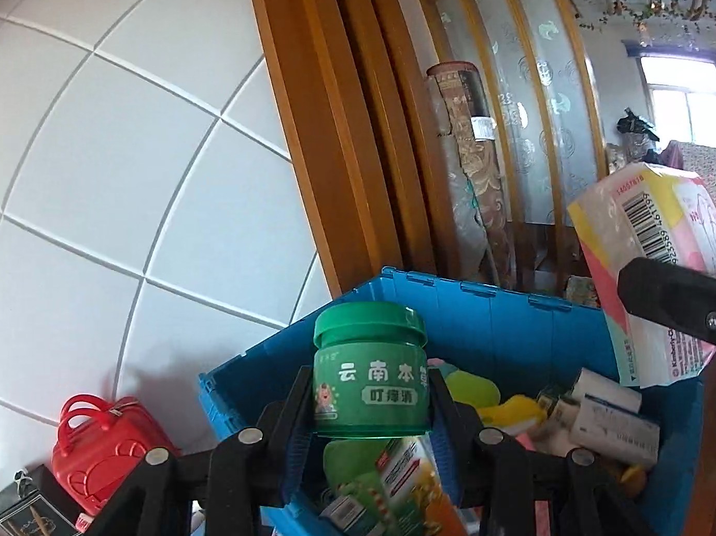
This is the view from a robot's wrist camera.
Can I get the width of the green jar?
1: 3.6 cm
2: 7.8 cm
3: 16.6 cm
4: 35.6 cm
1
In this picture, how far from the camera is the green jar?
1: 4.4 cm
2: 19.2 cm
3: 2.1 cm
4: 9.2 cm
4
